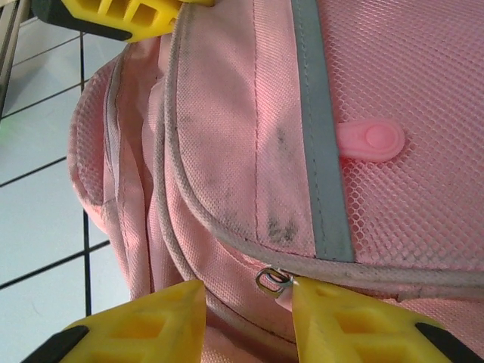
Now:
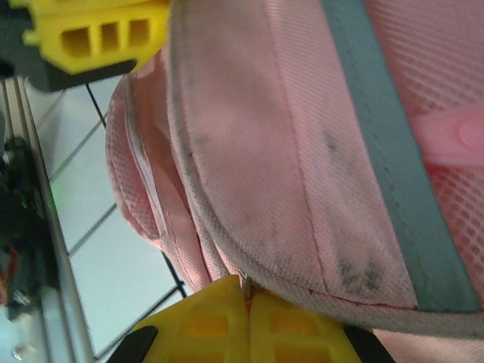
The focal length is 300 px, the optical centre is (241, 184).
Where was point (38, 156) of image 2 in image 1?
[2, 91]
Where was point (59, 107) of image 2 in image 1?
[44, 57]
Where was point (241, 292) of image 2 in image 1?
on the gripper
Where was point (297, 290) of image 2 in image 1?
moved
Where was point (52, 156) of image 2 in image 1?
[16, 98]
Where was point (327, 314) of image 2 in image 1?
on the gripper
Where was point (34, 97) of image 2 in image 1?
[24, 41]
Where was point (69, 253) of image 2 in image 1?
out of view
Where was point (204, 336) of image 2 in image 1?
on the gripper
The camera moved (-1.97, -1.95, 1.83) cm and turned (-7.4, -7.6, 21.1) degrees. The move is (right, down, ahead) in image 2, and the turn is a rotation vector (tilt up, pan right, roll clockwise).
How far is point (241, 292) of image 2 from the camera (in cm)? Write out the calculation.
In image 1: it moves with the camera, so can't triangulate
Estimated depth ≈ 7.9 cm
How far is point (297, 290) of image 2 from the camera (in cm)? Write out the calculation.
In image 1: it moved, so can't triangulate
Estimated depth ≈ 7.3 cm
